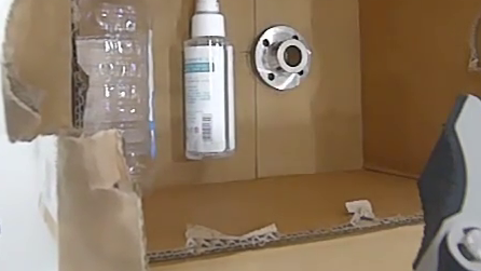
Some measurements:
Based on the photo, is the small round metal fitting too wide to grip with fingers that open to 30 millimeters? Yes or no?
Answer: yes
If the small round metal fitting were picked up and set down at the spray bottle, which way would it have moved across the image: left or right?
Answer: left
